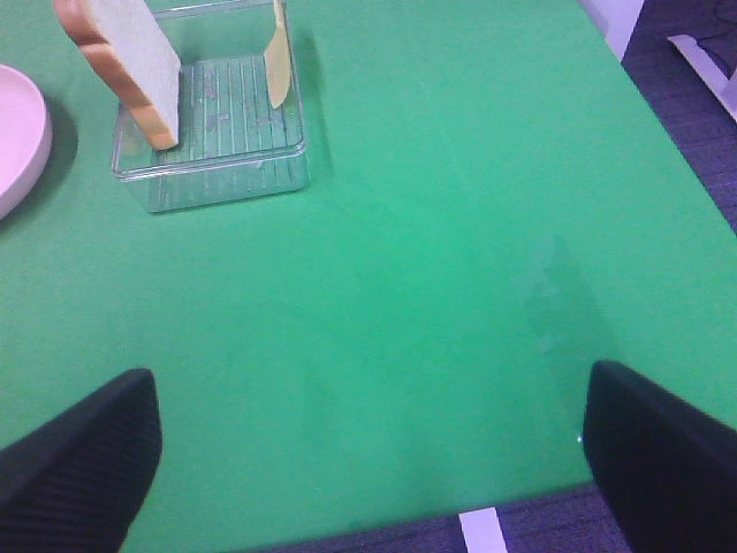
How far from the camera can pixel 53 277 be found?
398 mm

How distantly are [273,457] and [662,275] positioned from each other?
0.266 meters

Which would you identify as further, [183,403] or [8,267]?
[8,267]

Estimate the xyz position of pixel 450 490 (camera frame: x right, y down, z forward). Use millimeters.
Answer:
(43, 123, 305)

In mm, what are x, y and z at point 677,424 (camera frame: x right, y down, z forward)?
(49, 26, 92)

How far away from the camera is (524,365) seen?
343 millimetres

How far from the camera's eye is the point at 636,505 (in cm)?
10.3

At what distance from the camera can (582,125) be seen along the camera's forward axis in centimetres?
45.6

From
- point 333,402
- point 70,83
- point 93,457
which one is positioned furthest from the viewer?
point 70,83

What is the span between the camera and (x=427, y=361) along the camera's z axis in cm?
34.8

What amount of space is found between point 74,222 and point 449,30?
1.183 ft

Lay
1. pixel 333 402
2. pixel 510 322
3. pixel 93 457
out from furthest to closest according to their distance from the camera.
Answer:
pixel 510 322
pixel 333 402
pixel 93 457

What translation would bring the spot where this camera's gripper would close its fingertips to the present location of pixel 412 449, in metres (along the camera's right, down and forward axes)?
(0.024, 0.075, 0.198)

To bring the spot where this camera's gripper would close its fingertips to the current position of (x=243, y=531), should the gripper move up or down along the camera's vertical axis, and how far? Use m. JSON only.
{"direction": "down", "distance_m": 0.110}

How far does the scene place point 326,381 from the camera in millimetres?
343

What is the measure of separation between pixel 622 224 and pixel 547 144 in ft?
0.287

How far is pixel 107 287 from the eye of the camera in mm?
391

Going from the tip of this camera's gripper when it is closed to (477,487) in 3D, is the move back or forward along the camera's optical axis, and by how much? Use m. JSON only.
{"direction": "forward", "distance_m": 0.185}

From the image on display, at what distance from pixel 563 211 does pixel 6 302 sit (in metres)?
0.385

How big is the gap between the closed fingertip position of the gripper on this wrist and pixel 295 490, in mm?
215

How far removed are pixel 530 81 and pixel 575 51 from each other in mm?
58

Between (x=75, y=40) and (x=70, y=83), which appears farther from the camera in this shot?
(x=70, y=83)

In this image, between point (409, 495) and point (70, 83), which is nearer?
point (409, 495)

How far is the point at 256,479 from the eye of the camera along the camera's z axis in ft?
1.029

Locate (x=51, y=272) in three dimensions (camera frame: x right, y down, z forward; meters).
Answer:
(-0.218, 0.011, 0.400)

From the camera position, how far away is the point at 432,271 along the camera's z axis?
0.385 m

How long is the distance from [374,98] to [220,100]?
132 millimetres
